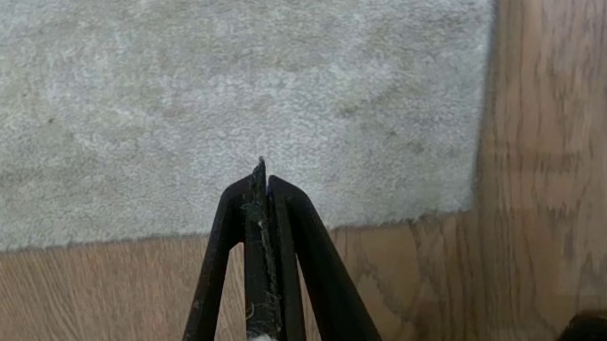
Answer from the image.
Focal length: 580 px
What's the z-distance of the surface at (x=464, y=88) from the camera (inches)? roughly 18.2 in
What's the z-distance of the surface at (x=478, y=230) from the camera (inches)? roughly 20.5 in
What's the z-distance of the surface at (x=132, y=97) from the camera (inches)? roughly 17.1 in
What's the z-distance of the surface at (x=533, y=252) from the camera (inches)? roughly 21.0 in
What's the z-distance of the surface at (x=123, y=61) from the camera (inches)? roughly 16.8 in
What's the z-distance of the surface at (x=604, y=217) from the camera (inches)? roughly 20.8 in
